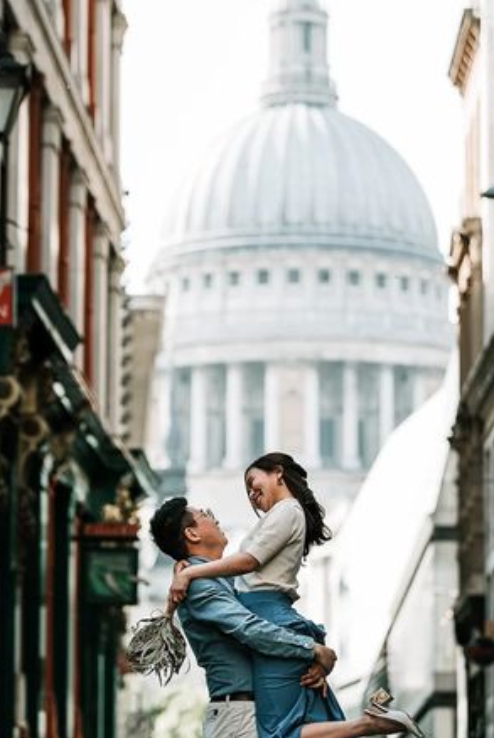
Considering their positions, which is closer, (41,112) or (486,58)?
(41,112)

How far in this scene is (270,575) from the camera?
10994 millimetres

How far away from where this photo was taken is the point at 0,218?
2572cm

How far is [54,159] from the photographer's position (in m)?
36.0

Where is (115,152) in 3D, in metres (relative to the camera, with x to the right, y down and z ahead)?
(-2.00, -3.29, 45.61)

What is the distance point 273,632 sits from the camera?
1072 centimetres

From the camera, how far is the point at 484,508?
57.0 m

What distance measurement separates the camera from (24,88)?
20968mm

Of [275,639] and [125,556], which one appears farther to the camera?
[125,556]

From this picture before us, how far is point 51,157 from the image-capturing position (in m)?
35.7

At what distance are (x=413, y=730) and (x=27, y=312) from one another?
1963 cm

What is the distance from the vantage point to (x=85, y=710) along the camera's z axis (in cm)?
4078

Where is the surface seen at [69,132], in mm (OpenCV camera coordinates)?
(-2233, -2987, 37916)

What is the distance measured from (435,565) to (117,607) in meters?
35.8

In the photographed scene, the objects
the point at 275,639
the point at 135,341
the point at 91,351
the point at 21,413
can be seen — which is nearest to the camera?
the point at 275,639

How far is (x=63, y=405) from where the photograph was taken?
34.3m

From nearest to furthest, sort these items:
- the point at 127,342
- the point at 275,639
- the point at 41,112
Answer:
the point at 275,639 < the point at 41,112 < the point at 127,342

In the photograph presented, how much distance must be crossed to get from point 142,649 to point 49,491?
77.3 feet

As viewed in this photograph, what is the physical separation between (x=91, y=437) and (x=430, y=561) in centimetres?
3967

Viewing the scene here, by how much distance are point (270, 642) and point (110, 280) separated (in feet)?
113

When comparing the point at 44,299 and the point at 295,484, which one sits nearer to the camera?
the point at 295,484

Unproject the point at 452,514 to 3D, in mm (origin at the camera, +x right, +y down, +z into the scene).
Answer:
(5394, 3824, 78632)

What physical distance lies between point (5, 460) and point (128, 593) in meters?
8.96
